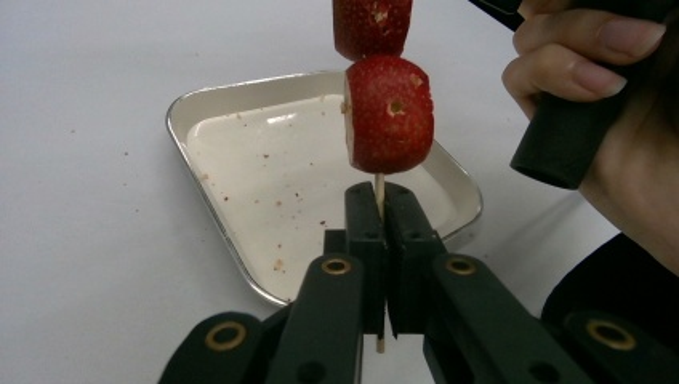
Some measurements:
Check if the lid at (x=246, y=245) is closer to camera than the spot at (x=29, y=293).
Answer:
This photo doesn't show any lid.
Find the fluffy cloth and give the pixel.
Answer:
There isn't a fluffy cloth in this view.
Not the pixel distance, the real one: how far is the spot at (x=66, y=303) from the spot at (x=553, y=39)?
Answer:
20.6 cm
